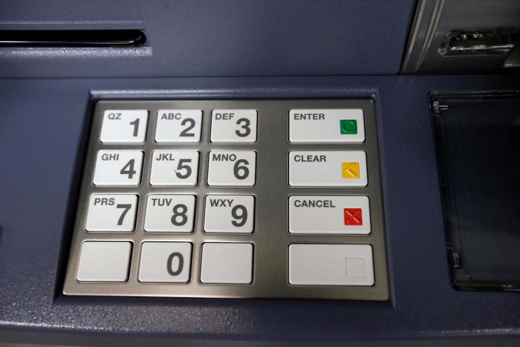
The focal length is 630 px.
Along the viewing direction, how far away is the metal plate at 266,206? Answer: 24.8cm.
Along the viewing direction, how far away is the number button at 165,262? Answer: 24.2cm.
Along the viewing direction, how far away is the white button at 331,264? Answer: 24.0cm.
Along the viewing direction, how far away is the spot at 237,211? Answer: 24.7cm.
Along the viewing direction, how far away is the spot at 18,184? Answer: 25.6cm.
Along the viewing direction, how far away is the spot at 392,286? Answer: 23.6cm.
